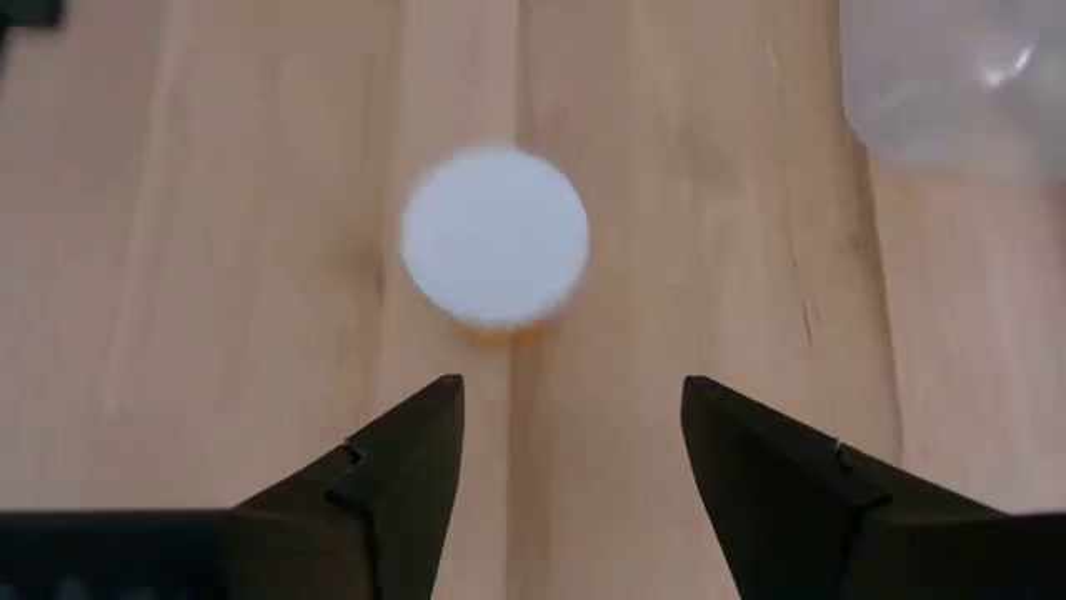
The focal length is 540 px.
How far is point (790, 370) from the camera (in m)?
0.180
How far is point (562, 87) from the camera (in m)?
0.195
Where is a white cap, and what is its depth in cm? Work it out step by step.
Location: (493, 232)
Opposite edges: (402, 237), (588, 237)
Span in the image = 588 - 402 = 186 px
Actual span ≈ 4.1 cm
Distance from the camera = focal length × actual span / span in the image = 540 × 4.1 / 186 = 11.9 cm
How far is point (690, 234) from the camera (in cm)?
18.7
